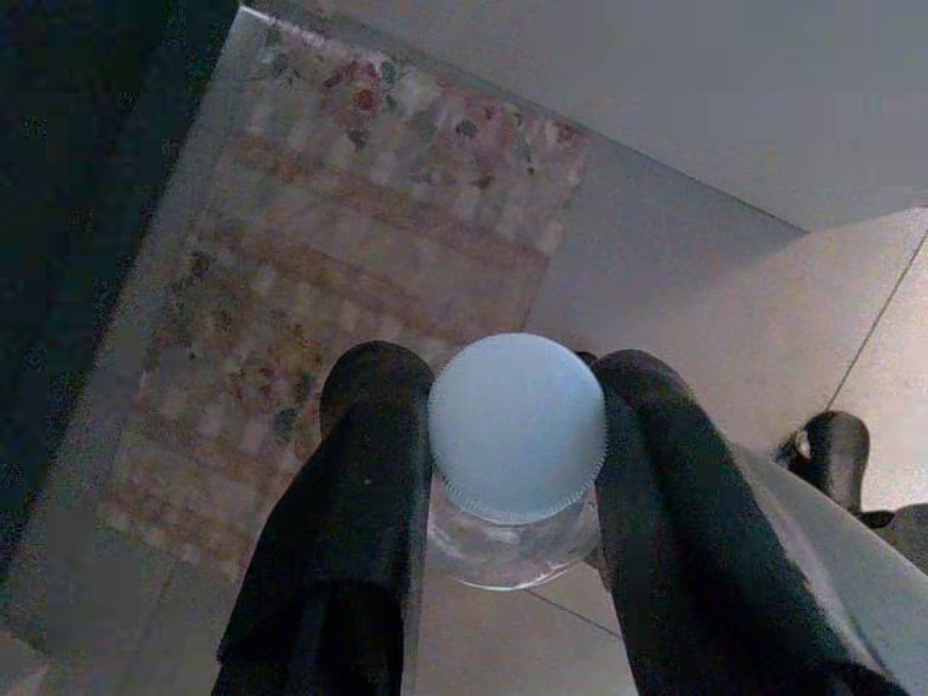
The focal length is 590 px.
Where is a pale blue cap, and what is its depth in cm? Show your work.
Pixel: (516, 428)
Edges: (517, 334), (517, 524)
Apparent span = 524 − 334 = 190 px
Real span ≈ 2.9 cm
Distance = focal length × real span ÷ apparent span = 590 × 2.9 ÷ 190 = 9.0 cm
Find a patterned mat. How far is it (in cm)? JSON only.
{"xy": [334, 292], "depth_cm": 70.3}
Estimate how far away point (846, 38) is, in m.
0.326
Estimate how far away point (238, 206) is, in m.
0.703
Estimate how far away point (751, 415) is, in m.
0.672
